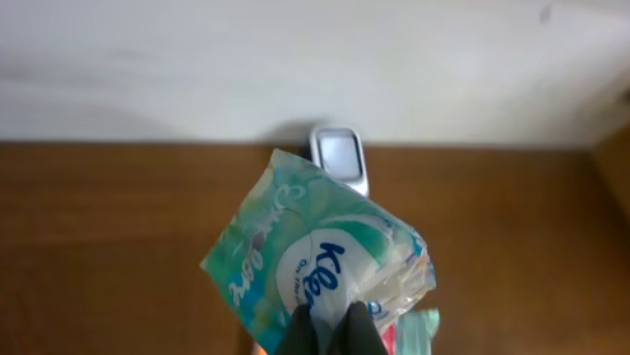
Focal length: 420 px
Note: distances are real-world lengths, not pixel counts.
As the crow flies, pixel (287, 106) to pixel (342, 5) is 18.5 centimeters.
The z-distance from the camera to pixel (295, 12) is 48.1 centimeters.
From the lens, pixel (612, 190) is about 99.6 centimeters away.
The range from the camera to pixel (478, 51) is 61.2 centimeters.
